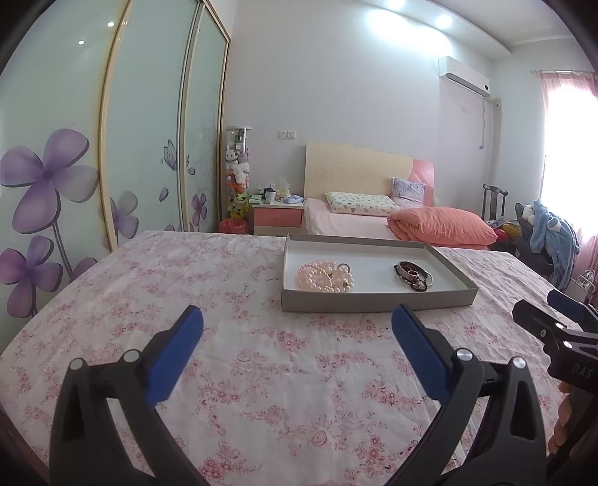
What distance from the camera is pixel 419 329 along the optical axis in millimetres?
82

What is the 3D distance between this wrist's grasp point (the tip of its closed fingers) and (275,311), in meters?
0.179

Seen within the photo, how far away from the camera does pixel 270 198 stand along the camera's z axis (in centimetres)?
213.1

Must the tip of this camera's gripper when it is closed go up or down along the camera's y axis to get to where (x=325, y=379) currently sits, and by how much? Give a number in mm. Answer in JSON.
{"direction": "down", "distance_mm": 100}

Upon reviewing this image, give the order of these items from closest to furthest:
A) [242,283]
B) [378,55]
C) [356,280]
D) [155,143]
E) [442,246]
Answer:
1. [242,283]
2. [356,280]
3. [155,143]
4. [442,246]
5. [378,55]

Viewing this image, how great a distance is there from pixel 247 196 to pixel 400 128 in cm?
182.6

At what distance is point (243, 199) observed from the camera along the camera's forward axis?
7.092ft

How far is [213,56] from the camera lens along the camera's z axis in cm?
146.3

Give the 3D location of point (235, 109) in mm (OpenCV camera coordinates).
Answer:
(-653, -1399, 2030)

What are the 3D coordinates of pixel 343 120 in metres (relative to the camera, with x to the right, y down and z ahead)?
(0.471, -1.288, 2.122)

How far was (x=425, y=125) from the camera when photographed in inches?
83.53

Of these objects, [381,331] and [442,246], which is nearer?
[381,331]

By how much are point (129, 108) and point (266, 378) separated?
121.9 cm

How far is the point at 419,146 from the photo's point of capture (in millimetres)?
2218

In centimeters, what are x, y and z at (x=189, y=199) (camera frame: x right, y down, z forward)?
(-83.0, -34.4, 159.9)

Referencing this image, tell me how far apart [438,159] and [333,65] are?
163.2cm

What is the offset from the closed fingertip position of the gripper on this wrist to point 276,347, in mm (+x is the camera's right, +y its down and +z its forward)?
(-24, 81, 109)

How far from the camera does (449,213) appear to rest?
131.2cm

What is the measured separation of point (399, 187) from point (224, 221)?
1805 mm

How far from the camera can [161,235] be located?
1.708ft

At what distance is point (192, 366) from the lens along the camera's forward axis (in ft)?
0.643

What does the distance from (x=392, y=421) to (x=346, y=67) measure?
107.36 inches

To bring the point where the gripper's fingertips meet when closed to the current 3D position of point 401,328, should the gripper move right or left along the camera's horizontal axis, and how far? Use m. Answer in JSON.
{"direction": "right", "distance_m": 0.050}

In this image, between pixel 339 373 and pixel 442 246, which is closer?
pixel 339 373

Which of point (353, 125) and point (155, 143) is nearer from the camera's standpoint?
point (155, 143)

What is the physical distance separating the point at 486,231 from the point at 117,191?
7.040 feet

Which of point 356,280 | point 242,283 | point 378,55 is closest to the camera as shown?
point 242,283
